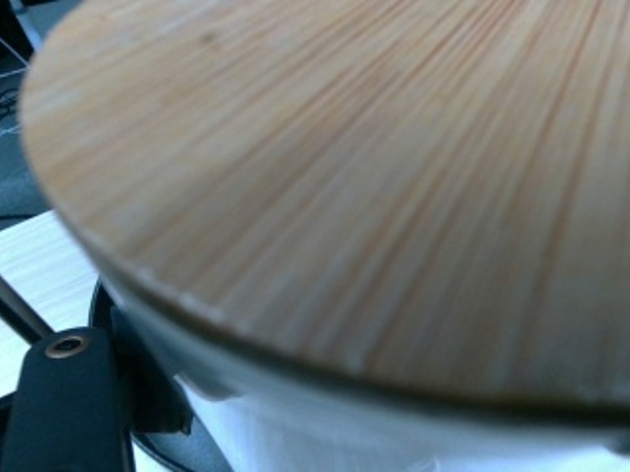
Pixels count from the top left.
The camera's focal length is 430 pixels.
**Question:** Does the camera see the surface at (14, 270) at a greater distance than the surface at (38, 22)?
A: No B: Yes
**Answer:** A

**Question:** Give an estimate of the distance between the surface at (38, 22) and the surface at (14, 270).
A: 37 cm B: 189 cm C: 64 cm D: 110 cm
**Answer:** B

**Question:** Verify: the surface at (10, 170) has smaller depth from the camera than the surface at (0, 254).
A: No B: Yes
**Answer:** A

